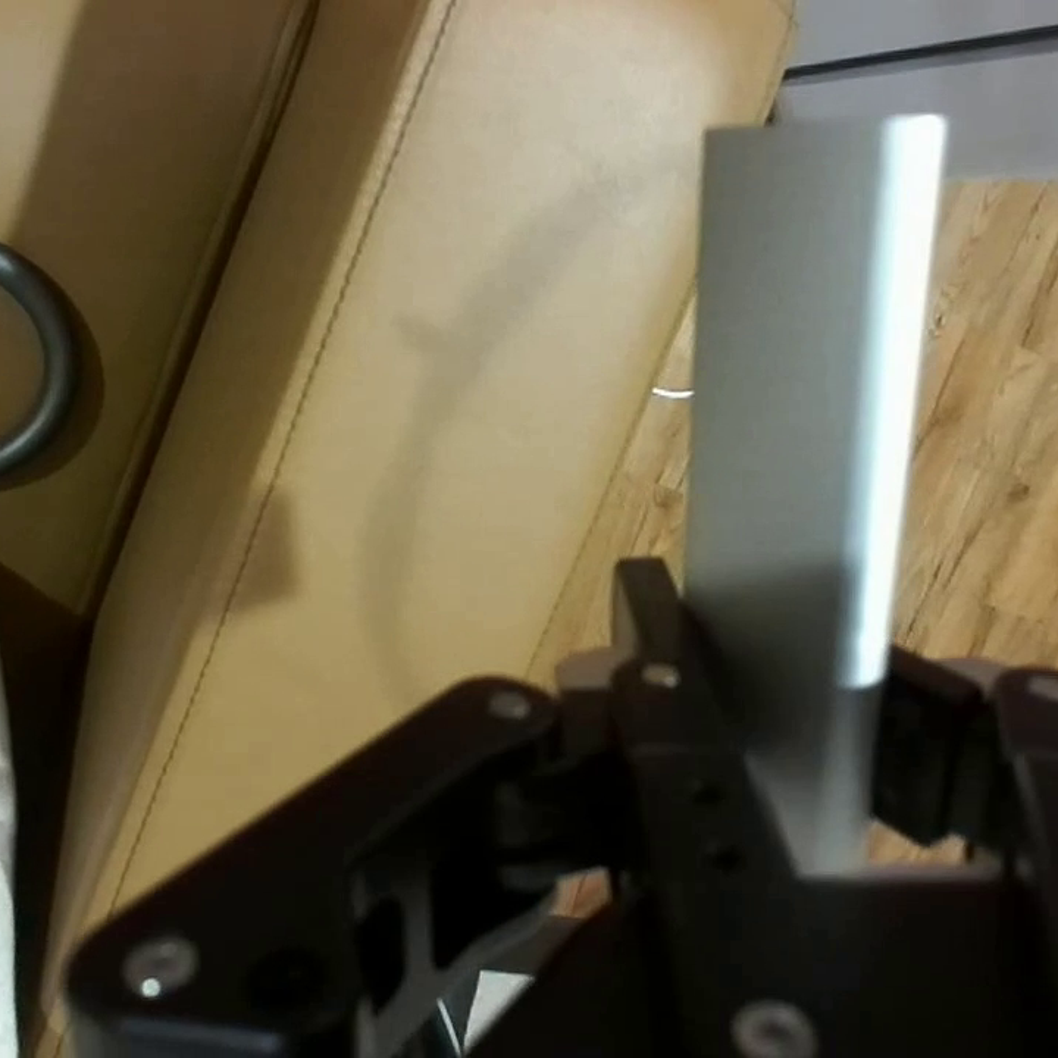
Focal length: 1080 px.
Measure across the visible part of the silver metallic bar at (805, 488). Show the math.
Physical size ≈ 2.7 cm
Edges: (690, 478), (902, 498)
Apparent size = sqrt((902 - 690)^2 + (498 - 478)^2) = 213 px
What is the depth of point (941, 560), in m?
1.285
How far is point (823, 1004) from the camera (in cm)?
7.3
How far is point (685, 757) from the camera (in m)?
0.104
